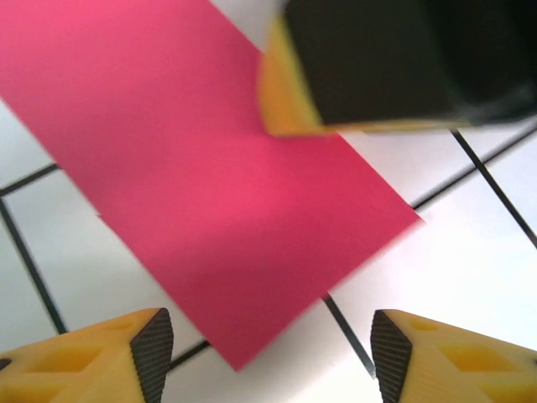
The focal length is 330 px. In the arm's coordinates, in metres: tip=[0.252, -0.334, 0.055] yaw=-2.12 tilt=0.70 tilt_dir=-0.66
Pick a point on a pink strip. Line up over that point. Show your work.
Pink strip: at (226, 176)
Spot straight below the gripper: (260, 310)
Error right in the picture: about -0.016 m
Error up in the picture: about 0.058 m
Picture right, in the arm's axes = (cos(yaw), sin(yaw)) = (cos(-2.12), sin(-2.12)) = (-0.522, -0.853)
Picture up, in the arm's axes = (-sin(yaw), cos(yaw)) = (0.853, -0.522)
Move = error right * picture right + error up * picture up = -0.016 * (-0.522, -0.853) + 0.058 * (0.853, -0.522) = (0.058, -0.017) m
New position = tip + move = (0.252, -0.334) + (0.058, -0.017) = (0.310, -0.351) m
Length of the move = sqrt(0.058^2 + (-0.017)^2) = 0.060 m
Already lined up (within 0.02 m)? 0.060 >= 0.02, so no
